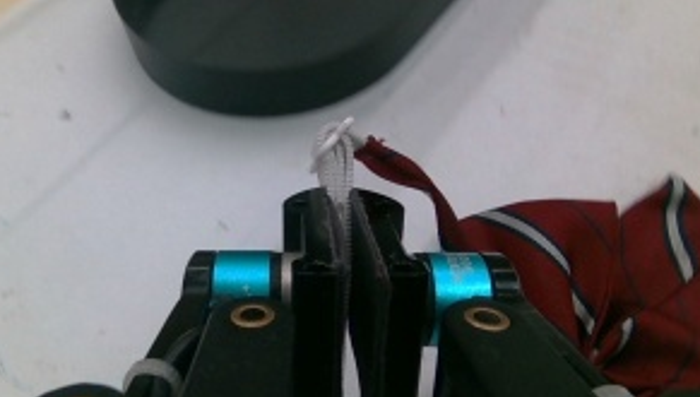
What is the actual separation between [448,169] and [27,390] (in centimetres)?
18.0

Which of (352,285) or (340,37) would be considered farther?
(340,37)

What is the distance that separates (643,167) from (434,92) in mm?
88

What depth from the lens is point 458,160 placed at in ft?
0.730

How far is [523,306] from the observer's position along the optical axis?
8.2cm

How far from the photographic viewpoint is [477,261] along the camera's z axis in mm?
87

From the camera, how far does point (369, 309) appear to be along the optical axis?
0.275 feet

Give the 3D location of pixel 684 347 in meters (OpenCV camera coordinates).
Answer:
(0.101, 0.045, 0.169)

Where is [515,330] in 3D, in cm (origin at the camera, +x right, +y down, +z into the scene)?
(2.2, 1.7, 7.1)

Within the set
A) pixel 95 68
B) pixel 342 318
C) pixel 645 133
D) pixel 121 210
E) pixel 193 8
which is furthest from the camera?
pixel 193 8

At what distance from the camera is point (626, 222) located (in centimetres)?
20.2

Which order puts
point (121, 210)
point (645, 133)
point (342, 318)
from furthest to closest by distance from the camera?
point (645, 133) → point (121, 210) → point (342, 318)

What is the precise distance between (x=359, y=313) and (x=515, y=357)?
29 mm

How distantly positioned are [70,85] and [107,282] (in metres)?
0.113

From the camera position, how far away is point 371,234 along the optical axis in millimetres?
90

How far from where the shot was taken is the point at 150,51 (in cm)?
21.8

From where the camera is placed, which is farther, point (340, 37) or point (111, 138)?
point (340, 37)

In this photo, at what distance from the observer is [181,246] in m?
0.200

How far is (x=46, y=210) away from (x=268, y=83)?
10.9cm

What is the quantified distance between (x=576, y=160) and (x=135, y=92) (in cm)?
19.8

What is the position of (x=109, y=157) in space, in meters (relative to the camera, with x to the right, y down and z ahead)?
(-0.107, -0.018, 0.223)

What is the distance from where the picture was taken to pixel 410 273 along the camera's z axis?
80 mm

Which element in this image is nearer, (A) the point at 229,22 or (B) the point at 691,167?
(B) the point at 691,167
